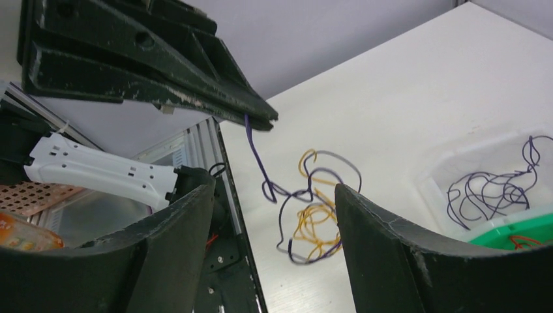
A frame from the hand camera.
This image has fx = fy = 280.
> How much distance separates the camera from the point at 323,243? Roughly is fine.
47 centimetres
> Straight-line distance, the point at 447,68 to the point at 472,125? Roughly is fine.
16 centimetres
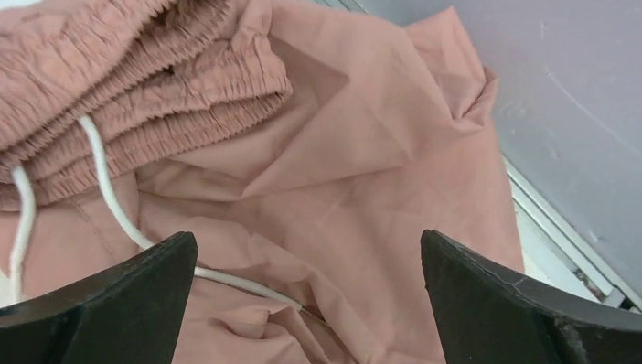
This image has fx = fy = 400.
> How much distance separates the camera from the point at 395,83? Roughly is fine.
21 centimetres
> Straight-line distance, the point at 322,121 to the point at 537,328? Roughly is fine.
15 centimetres
